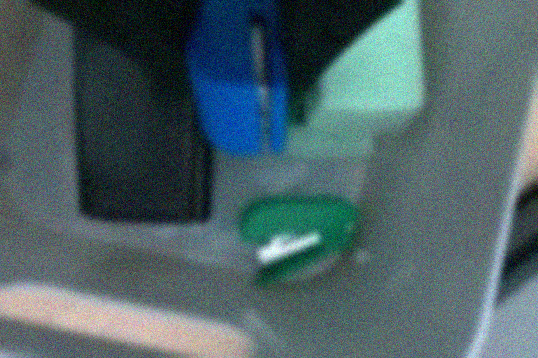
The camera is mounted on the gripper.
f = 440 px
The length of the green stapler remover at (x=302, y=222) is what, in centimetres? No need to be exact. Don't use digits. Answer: three centimetres
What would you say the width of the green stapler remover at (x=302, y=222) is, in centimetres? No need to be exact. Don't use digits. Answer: two centimetres
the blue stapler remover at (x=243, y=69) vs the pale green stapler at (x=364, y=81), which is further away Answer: the pale green stapler
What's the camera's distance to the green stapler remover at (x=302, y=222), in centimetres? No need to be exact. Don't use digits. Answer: fourteen centimetres
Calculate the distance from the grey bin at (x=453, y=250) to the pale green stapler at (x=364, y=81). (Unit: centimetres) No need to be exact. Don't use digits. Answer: four centimetres
